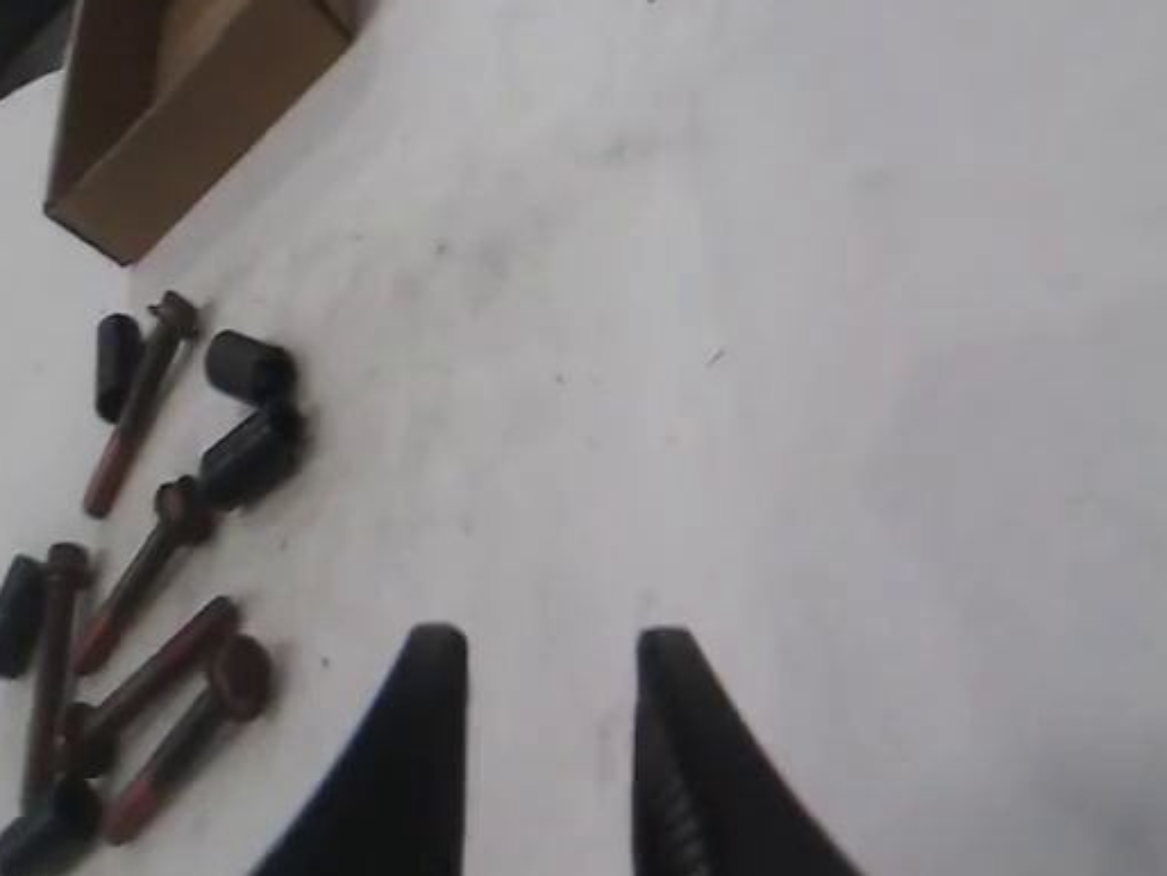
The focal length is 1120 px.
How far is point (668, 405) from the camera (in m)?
0.231
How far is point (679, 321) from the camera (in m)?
0.239
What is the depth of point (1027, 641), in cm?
16.9
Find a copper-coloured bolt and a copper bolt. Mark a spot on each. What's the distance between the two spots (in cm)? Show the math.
Copper-coloured bolt: pixel (185, 518), depth ≈ 33.2 cm
Copper bolt: pixel (89, 725), depth ≈ 31.3 cm
Gap across the image ≈ 5.8 cm
Depth gap = 33.2 - 31.3 = 1.9 cm
Total distance = sqrt(gap across the image^2 + depth gap^2) = sqrt(5.8^2 + 1.9^2) = 6.1 cm
